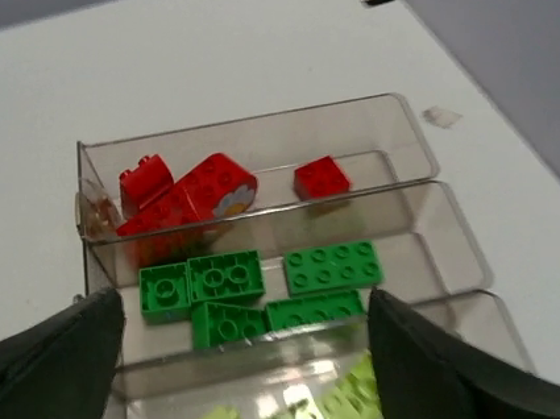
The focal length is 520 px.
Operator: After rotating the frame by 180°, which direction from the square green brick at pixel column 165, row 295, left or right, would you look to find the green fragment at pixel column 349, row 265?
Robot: left
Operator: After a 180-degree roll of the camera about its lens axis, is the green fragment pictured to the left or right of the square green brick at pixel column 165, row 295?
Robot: left
